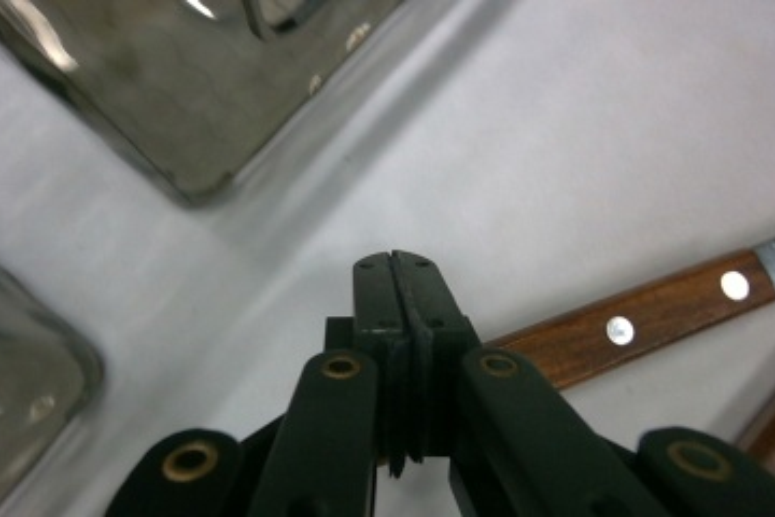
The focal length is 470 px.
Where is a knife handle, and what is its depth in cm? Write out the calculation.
Pixel: (575, 345)
Opposite edges: (623, 294), (644, 353)
Size in the image = √((644 − 623)² + (353 − 294)²) = 63 px
Real size ≈ 1.3 cm
Depth = focal length × real size / size in the image = 470 × 1.3 / 63 = 9.7 cm
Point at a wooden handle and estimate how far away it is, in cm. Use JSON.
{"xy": [773, 440], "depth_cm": 9.5}
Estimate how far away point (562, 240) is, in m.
0.12
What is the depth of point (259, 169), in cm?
12.2
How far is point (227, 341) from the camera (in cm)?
11.1
